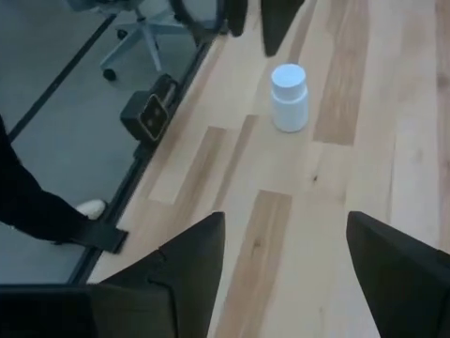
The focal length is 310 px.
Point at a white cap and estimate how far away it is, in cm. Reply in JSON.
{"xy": [289, 76], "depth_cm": 31.3}
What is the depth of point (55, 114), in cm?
173.6
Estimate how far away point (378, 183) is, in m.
0.313
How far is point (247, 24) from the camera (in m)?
0.490
